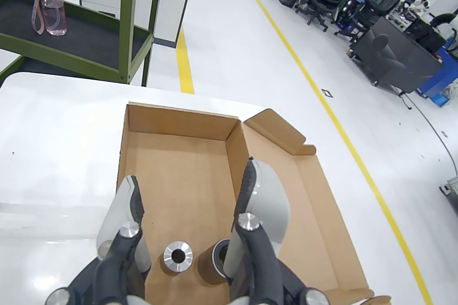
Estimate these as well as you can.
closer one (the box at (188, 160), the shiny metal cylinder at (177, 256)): shiny metal cylinder
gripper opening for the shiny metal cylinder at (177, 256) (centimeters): 3.9
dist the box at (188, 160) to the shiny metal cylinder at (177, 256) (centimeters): 19.2
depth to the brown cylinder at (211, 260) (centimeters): 26.4
